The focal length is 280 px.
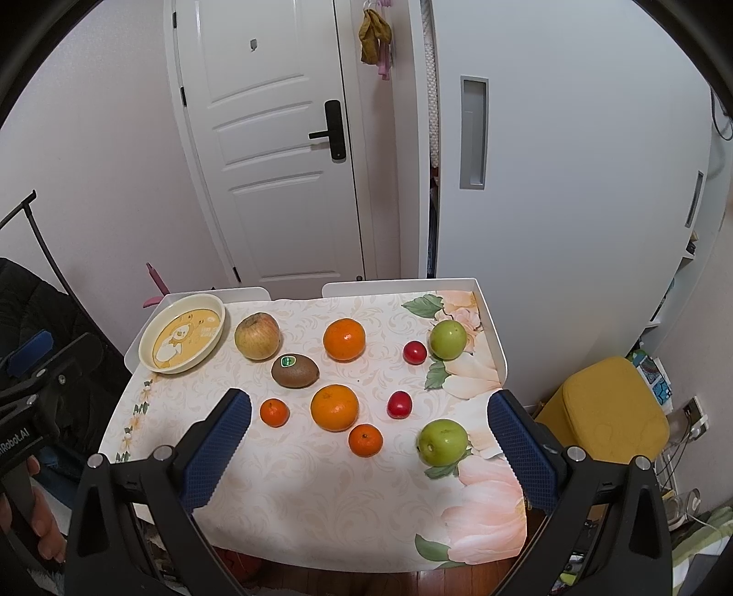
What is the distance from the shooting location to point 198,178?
1.09 meters

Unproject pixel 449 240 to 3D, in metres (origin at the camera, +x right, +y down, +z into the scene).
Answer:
(0.151, -0.133, 0.493)

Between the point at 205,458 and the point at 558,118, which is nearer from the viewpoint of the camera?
the point at 205,458

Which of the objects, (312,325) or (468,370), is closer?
(468,370)

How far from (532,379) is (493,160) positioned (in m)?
0.73

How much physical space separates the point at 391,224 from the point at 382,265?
9.57 inches

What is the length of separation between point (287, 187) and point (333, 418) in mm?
1171

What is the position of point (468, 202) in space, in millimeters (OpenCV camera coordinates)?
(176, -191, 439)

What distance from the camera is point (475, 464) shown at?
267 millimetres

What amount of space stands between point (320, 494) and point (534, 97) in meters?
0.64

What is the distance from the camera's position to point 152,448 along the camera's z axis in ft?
0.95

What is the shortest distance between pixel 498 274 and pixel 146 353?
72.1 cm

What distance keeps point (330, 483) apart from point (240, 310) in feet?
1.19

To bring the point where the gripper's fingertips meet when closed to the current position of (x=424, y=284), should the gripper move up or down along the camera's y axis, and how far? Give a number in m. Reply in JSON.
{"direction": "up", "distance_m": 0.083}

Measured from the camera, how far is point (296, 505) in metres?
0.25

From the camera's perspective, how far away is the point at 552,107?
295 millimetres

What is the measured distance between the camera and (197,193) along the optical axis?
3.754 ft

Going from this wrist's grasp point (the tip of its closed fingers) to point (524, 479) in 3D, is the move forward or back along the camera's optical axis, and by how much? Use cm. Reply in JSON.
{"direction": "back", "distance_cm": 5.9}

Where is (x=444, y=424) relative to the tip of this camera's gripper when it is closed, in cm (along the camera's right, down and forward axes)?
(7.8, 8.0, 13.9)

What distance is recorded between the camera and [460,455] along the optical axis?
252mm

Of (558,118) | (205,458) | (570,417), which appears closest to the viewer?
(205,458)

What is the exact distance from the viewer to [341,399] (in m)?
0.31

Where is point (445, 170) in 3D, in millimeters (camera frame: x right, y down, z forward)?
(128, -232, 405)

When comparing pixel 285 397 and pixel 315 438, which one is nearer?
pixel 315 438

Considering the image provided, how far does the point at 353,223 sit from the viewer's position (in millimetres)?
1305

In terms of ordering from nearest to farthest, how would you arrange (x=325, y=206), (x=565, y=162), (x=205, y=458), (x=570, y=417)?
(x=205, y=458), (x=565, y=162), (x=570, y=417), (x=325, y=206)

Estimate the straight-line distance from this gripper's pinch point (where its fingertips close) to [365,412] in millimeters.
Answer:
225
